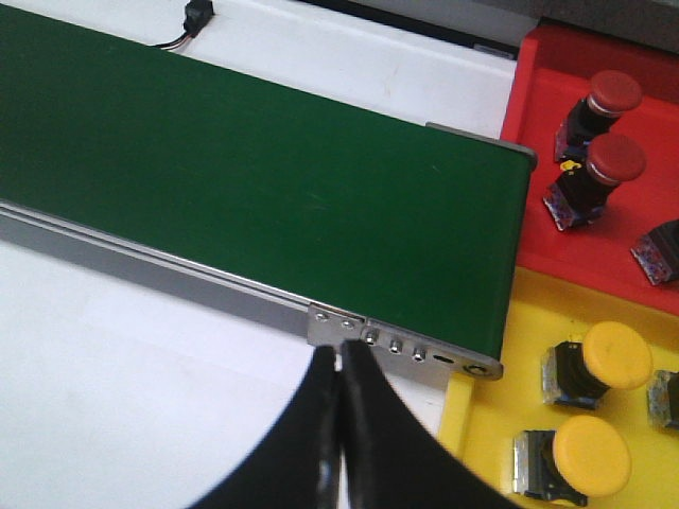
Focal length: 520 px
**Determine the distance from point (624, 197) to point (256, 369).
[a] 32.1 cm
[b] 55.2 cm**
[a] 32.1 cm

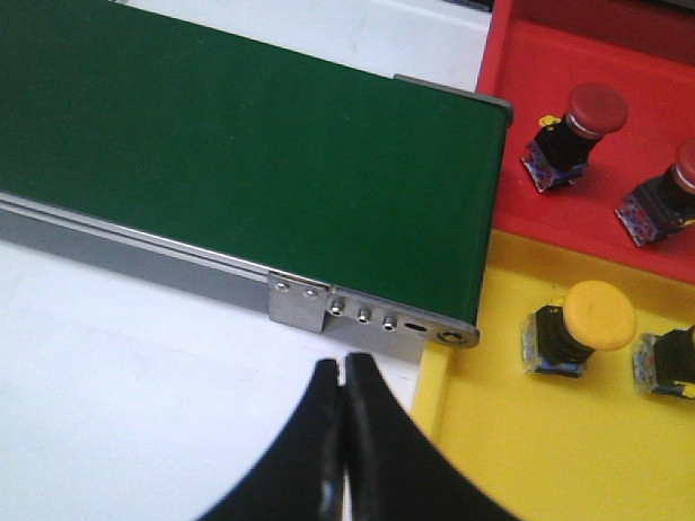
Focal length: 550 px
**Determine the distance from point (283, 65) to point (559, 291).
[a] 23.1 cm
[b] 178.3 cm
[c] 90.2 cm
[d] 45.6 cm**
[a] 23.1 cm

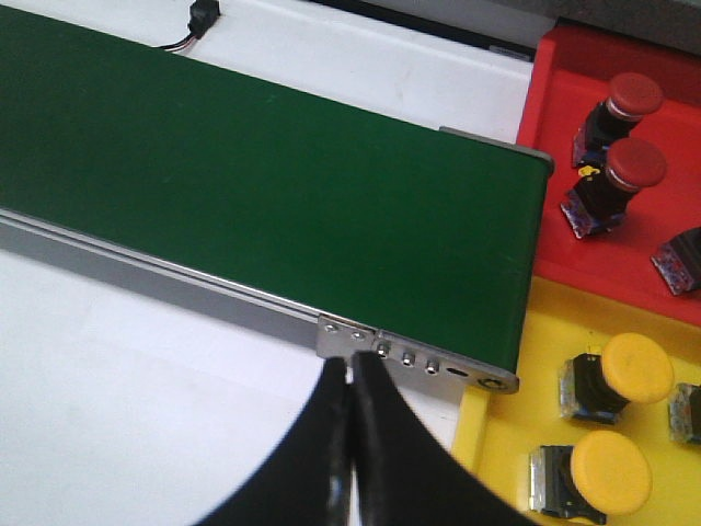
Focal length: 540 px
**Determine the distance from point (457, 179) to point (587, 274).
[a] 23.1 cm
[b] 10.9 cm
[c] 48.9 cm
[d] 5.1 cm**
[b] 10.9 cm

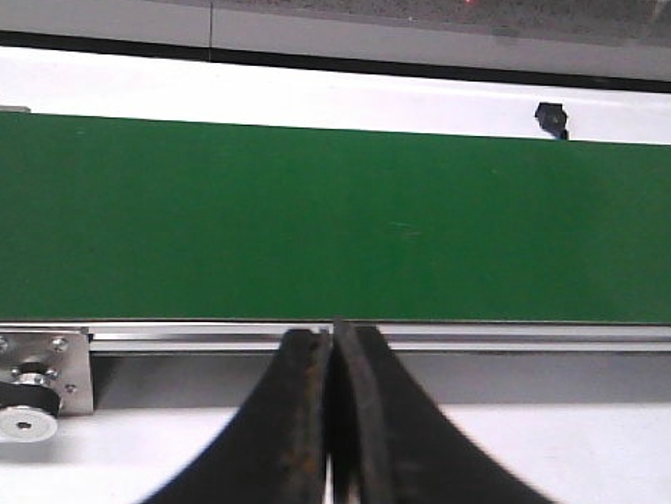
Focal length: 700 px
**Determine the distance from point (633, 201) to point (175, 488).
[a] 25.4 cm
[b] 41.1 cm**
[b] 41.1 cm

